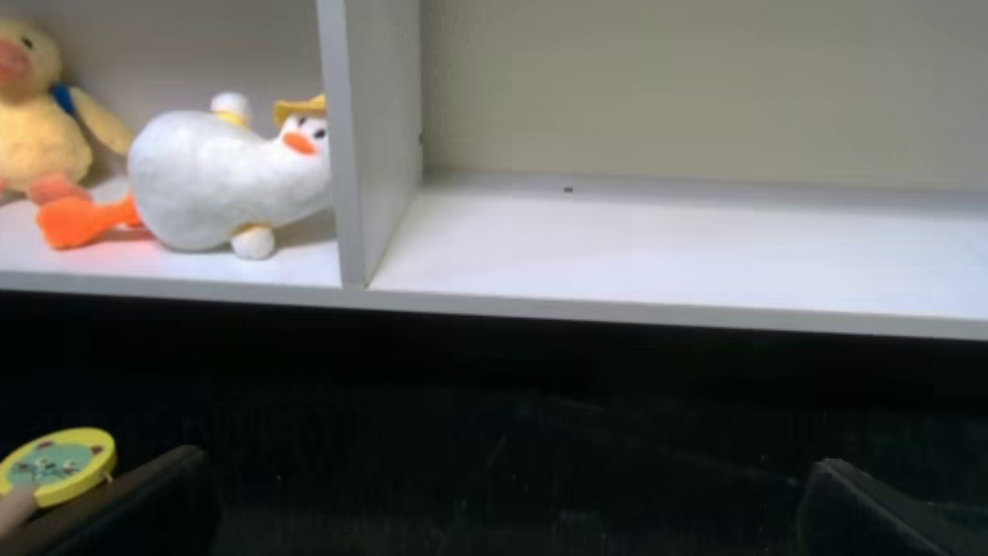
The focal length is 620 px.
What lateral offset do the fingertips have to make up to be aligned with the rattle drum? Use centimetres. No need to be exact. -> 23 centimetres to the left.
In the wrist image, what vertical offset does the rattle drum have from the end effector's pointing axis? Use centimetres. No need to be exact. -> 15 centimetres down.
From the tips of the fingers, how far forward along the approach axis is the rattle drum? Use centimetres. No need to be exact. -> About 14 centimetres.
